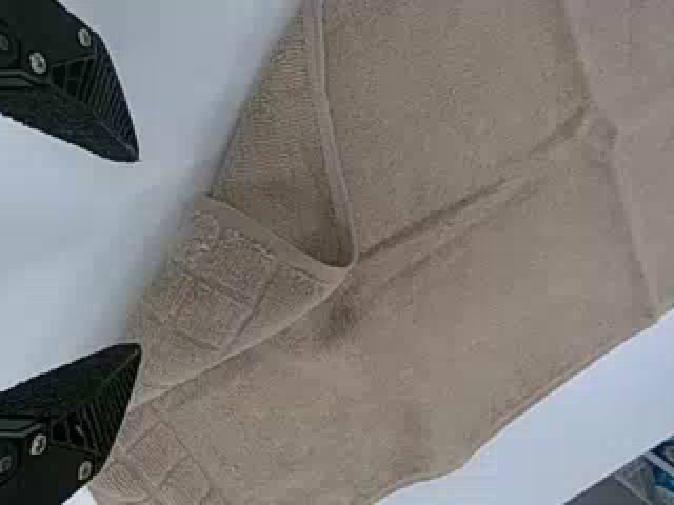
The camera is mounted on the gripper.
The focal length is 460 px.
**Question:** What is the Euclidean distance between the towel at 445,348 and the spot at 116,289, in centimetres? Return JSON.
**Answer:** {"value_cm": 21.2}

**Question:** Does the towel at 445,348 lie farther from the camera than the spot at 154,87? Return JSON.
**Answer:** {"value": true}

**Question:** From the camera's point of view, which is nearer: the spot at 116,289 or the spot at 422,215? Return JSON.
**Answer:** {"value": "spot at 116,289"}

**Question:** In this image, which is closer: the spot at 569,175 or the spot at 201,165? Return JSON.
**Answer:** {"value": "spot at 201,165"}

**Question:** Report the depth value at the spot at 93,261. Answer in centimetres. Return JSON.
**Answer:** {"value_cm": 23.3}

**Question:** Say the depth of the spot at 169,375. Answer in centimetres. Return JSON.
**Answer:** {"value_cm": 24.8}

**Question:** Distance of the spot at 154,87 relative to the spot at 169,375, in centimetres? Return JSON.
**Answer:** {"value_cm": 15.3}

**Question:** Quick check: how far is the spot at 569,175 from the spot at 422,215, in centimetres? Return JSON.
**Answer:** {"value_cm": 10.9}

